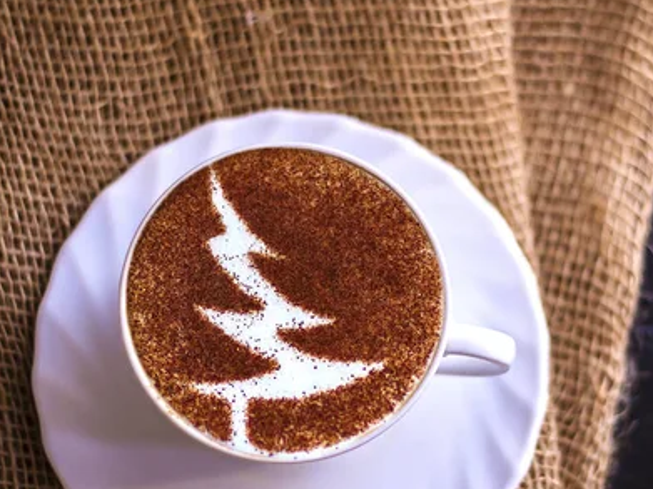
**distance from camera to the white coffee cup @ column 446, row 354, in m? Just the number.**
0.444

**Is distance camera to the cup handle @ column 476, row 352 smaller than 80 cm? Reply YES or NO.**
YES

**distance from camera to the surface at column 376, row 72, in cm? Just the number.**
51.5

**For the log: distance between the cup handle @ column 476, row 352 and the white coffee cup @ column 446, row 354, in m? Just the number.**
0.009

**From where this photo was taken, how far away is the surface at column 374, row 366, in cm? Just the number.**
43.8

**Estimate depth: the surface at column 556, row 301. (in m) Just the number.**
0.523

